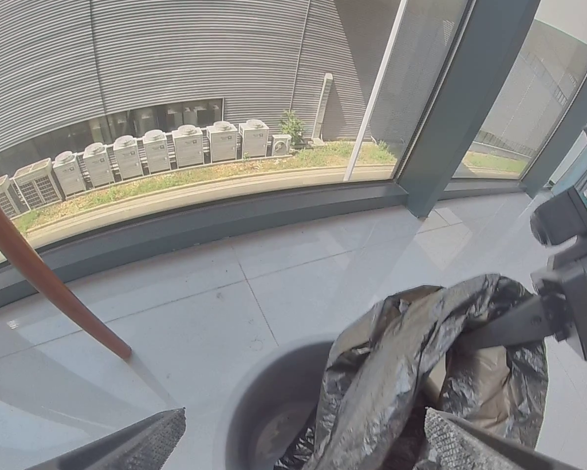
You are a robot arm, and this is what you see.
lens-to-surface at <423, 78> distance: 68cm
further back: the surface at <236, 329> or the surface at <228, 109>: the surface at <228, 109>
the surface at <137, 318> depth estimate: 45cm
